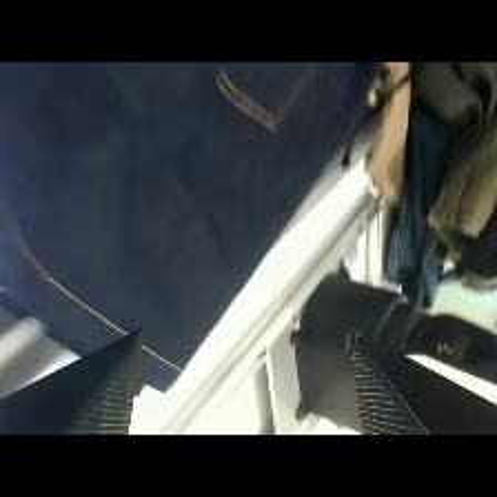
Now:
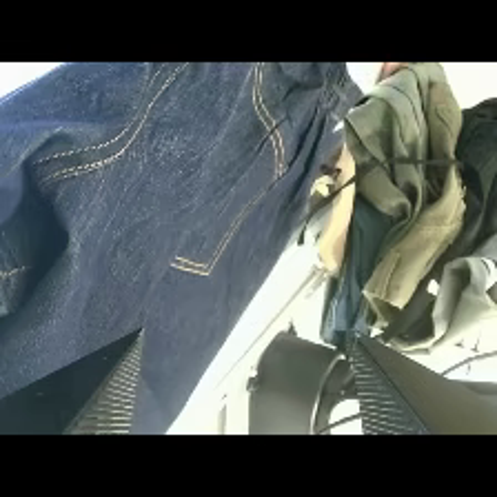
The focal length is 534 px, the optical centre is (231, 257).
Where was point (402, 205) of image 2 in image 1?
[472, 106]
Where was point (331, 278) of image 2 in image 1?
[390, 206]
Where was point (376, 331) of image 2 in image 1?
[448, 264]
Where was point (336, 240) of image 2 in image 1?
[391, 160]
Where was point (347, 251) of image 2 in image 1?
[406, 173]
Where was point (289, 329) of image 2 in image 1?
[339, 271]
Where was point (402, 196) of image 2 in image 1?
[471, 94]
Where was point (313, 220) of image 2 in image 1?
[360, 138]
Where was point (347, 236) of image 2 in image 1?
[405, 153]
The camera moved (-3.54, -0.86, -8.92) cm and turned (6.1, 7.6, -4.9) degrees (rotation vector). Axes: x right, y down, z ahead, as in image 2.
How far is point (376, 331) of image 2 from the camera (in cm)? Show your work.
In image 1: (448, 264)
Lens distortion: small
Corrected for the turn = (448, 264) rotated by (-6.1, -7.6, 4.9) degrees = (367, 335)
Parallax in x = 367 - 376 = -9 px, too small to triangulate
Estimated depth: about 76.4 cm
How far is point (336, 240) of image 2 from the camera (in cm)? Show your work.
In image 1: (391, 160)
Lens distortion: small
Corrected for the turn = (391, 160) rotated by (-6.1, -7.6, 4.9) degrees = (320, 230)
Parallax in x = 320 - 336 = -16 px
Pixels from centre = 320 - 231 = 89 px
Depth = (focal length * move right - pixels from centre * move ahead) / parallax = (534 * (-3.54) - 89 * (-8.92)) / (-16) = (-1890.36 - (-793.88)) / (-16) = -1096.48 / (-16) = 68.5 cm
